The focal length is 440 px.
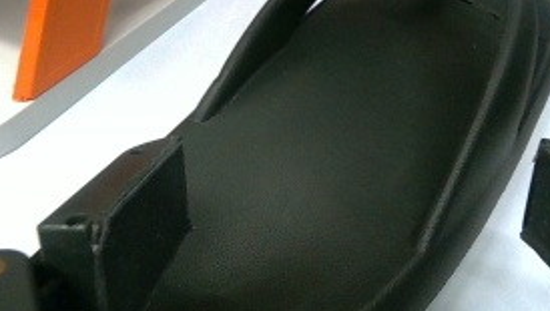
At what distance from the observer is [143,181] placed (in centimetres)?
7.6

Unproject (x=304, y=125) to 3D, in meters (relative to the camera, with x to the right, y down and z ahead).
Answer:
(0.011, -0.011, 0.154)

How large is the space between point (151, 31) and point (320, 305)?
0.16m

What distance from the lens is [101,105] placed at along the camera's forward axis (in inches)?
7.27

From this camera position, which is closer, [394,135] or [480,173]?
[480,173]

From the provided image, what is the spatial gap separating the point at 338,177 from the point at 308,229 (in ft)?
0.07

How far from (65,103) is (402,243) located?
0.462 feet

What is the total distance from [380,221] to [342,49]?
0.296ft

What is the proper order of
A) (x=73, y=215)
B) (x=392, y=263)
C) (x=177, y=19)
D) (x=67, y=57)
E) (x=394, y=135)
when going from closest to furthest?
(x=73, y=215) < (x=392, y=263) < (x=394, y=135) < (x=67, y=57) < (x=177, y=19)

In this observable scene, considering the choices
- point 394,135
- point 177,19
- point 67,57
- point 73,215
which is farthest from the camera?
point 177,19

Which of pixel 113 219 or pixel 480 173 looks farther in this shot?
pixel 480 173

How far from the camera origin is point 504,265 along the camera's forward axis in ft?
0.44

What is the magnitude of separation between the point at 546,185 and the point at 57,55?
0.17 m

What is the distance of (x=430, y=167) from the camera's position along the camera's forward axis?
0.458ft

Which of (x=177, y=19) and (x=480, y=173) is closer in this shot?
(x=480, y=173)

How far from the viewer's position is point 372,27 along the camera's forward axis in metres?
0.20

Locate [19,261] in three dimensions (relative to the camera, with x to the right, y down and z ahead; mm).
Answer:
(-35, 15, 64)

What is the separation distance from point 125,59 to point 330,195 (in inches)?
4.93

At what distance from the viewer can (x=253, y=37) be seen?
172 millimetres

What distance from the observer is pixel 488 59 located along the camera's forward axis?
0.19 meters

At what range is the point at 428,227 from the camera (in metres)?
0.11

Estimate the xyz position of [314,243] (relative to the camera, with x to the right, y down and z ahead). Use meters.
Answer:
(0.011, 0.024, 0.120)

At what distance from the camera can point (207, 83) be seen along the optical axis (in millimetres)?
197
